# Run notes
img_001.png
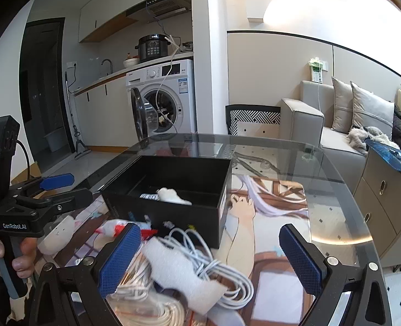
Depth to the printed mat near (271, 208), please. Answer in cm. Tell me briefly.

25.8 centimeters from the camera.

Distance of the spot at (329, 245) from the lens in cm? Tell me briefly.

The spot at (329, 245) sits about 16.7 centimeters away.

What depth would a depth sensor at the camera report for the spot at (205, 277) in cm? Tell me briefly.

Depth: 14.4 centimeters.

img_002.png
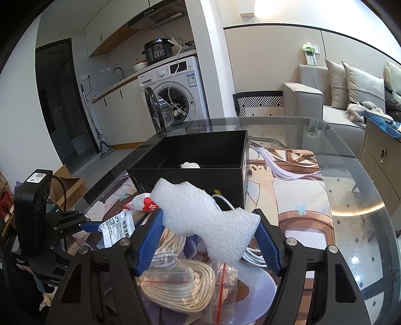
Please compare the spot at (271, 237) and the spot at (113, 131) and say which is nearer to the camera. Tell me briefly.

Closer: the spot at (271, 237)

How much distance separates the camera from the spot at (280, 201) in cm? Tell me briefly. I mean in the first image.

Around 27.0 centimeters.

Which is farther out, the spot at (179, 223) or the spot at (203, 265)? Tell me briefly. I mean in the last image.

The spot at (203, 265) lies farther out.

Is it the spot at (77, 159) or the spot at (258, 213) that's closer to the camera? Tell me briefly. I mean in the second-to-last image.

The spot at (258, 213) is closest.

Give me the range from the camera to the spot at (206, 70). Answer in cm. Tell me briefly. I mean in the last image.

Looks like 97.6 centimeters.

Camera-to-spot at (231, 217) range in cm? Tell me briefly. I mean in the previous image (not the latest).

Roughly 25.0 centimeters from the viewpoint.

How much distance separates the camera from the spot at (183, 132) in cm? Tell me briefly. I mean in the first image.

Maybe 127.0 centimeters.

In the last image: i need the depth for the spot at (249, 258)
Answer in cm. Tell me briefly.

14.0 centimeters.

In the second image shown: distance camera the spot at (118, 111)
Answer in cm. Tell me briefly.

I'd estimate 159.4 centimeters.

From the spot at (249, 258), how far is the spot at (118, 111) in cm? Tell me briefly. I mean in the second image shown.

It's about 205.8 centimeters.

